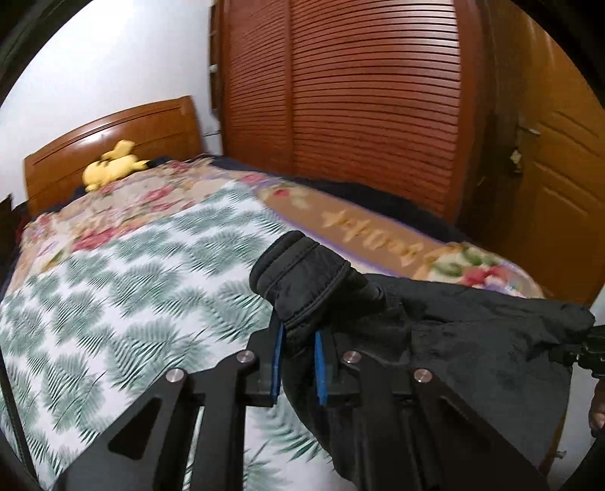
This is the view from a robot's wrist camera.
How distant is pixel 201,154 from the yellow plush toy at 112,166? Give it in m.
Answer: 0.674 meters.
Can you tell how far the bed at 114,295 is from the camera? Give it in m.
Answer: 0.381 meters.
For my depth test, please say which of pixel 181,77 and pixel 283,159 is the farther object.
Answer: Pixel 181,77.
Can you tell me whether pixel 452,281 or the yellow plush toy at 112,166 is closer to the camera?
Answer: Pixel 452,281.
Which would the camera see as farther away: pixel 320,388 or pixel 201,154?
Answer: Pixel 201,154.
